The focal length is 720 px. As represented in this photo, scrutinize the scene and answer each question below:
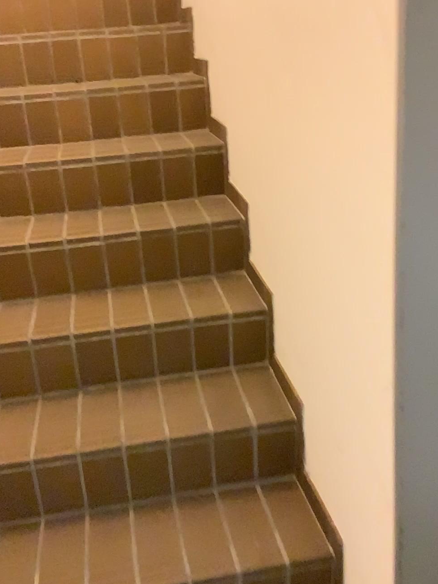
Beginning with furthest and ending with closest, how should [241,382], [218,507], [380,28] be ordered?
[241,382]
[218,507]
[380,28]

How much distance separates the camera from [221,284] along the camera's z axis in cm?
212

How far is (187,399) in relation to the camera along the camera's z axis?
1.90 m

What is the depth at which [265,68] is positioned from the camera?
66.1 inches

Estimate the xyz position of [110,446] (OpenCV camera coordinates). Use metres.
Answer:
(-0.26, 0.36, 1.69)

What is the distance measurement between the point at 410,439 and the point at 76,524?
953 millimetres

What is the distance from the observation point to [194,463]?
67.9 inches

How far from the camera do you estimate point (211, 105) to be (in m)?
2.45

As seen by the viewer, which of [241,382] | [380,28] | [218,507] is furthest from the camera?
[241,382]

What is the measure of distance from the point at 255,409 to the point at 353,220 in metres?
0.77

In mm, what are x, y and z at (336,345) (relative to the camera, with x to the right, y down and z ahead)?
(227, 103, 1387)

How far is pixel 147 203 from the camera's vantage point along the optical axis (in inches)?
90.4

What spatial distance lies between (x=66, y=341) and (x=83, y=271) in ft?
0.93

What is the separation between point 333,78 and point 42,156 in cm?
141

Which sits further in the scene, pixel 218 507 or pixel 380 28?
pixel 218 507

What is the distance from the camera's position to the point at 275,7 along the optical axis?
1.53 meters

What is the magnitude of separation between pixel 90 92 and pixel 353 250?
165 cm

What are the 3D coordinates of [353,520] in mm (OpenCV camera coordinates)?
(271, 460, 1455)

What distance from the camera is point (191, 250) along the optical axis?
7.02 ft

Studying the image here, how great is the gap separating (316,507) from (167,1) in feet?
6.91

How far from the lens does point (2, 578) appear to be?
1.56m

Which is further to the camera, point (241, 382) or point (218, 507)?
point (241, 382)
